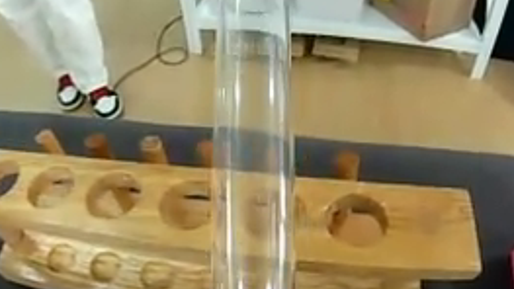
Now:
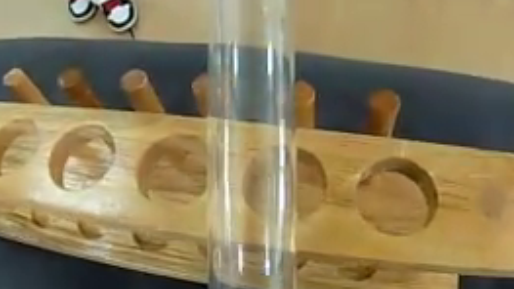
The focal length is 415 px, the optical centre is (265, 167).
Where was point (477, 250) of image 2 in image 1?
[421, 256]
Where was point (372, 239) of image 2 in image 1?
[338, 249]
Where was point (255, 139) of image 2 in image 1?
[251, 183]
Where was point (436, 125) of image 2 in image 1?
hidden
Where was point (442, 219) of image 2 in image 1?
[392, 236]
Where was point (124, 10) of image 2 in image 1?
[110, 101]
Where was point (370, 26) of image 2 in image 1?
[346, 121]
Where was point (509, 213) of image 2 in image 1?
[444, 230]
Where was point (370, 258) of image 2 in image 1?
[338, 263]
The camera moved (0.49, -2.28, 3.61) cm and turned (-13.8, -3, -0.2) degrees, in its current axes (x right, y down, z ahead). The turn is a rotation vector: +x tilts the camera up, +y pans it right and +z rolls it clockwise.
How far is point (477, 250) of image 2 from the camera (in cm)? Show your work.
Same point in image 1: (421, 256)
Lens distortion: too large to triangulate
Depth by eye ≈ 9.4 cm
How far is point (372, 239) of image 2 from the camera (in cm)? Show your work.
Same point in image 1: (338, 249)
Lens distortion: small
With the camera's turn undone = (338, 249) rotated by (13.8, 3, 0.2) degrees = (359, 149)
Parallax in y = 149 − 239 = -90 px
Pixels from centre = 149 − 167 = -18 px
Depth = (focal length × move down − pixels from centre × move ahead) ÷ parallax = (415 × (-2.28) − (-18) × 3.61) ÷ (-90) = (-946.2 − (-64.98)) ÷ (-90) = -881.22 ÷ (-90) = 9.8 cm
